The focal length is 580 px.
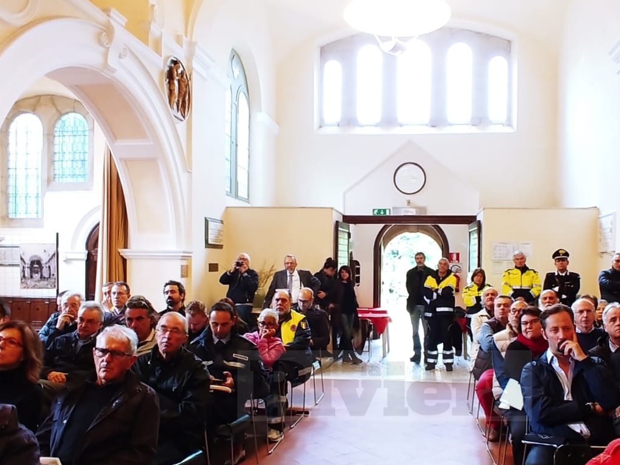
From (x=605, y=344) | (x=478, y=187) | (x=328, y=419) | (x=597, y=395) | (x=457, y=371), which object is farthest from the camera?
(x=478, y=187)

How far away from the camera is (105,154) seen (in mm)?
9340

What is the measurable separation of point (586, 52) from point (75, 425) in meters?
10.0

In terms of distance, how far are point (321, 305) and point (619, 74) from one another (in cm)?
535

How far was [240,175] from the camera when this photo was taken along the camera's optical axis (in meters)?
11.5

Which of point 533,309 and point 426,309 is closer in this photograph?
point 533,309

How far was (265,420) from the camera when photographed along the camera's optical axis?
5052mm

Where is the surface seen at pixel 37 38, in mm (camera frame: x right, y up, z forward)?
(-2277, 1623, 5312)

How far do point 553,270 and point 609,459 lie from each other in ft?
25.8

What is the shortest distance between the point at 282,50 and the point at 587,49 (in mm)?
6461

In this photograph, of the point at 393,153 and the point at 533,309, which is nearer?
the point at 533,309

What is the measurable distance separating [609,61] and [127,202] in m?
7.23

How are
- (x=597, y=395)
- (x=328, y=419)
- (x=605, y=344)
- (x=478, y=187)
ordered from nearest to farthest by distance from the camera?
(x=597, y=395), (x=605, y=344), (x=328, y=419), (x=478, y=187)

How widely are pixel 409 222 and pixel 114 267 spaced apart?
18.2 ft

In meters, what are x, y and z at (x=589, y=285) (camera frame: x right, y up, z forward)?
(4.39, -0.83, 8.69)

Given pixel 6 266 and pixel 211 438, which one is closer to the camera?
pixel 211 438

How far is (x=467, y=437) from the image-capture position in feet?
15.7

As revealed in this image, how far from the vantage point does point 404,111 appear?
42.6ft

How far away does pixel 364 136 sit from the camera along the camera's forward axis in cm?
1299

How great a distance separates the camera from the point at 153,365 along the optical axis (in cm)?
373

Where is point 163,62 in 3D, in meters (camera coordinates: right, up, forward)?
(-1.83, 2.15, 7.83)

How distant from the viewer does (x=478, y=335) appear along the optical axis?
5.58m

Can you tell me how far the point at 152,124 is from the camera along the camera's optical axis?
7617 mm
